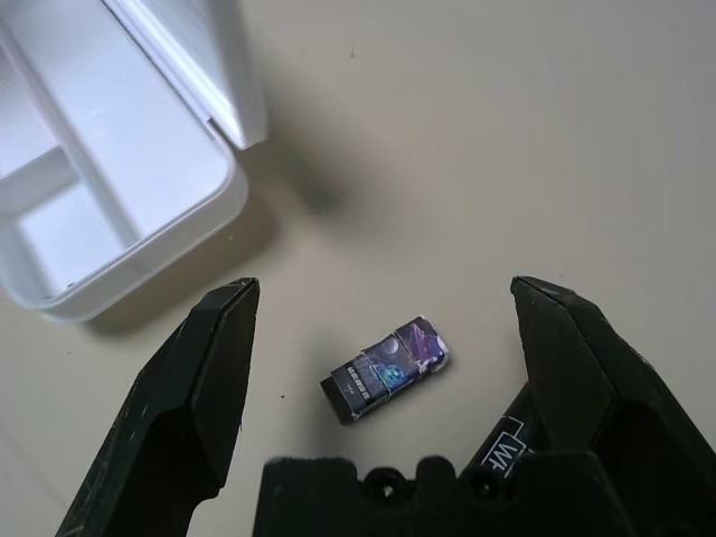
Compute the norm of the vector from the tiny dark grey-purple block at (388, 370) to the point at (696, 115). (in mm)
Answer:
185 mm
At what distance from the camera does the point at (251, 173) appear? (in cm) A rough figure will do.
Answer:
20 cm
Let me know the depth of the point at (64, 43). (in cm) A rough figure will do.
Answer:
24 cm
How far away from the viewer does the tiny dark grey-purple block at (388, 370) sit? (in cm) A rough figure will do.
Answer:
14 cm
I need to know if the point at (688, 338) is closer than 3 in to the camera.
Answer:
no
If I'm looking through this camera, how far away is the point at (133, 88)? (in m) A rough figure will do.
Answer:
0.22 m
